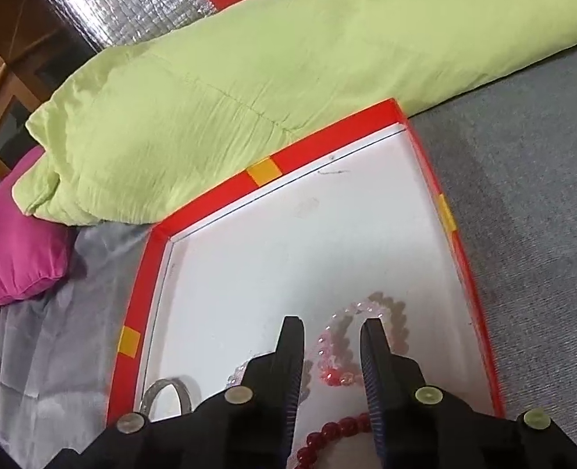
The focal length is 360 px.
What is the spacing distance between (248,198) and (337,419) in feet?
0.70

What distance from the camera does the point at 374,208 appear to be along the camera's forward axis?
230mm

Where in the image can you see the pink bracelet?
(338, 347)

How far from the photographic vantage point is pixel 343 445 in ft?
0.48

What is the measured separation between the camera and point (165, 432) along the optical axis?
0.230ft

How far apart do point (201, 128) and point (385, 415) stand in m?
0.32

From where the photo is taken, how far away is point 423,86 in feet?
0.82

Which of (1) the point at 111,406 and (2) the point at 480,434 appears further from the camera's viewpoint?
(1) the point at 111,406

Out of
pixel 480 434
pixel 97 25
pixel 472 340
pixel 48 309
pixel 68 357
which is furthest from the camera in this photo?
pixel 97 25

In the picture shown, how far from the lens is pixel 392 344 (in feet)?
0.55

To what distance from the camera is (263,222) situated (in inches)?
11.48

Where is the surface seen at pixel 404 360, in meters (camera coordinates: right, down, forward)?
(0.033, 0.036, 0.094)

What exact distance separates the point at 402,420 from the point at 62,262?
58.1cm

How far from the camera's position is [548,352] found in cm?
12.1

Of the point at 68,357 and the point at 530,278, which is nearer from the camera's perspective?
the point at 530,278

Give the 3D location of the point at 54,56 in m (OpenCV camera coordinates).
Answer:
(-0.685, -0.501, 0.770)

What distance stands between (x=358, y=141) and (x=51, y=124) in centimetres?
43.7

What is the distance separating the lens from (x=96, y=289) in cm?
47.6
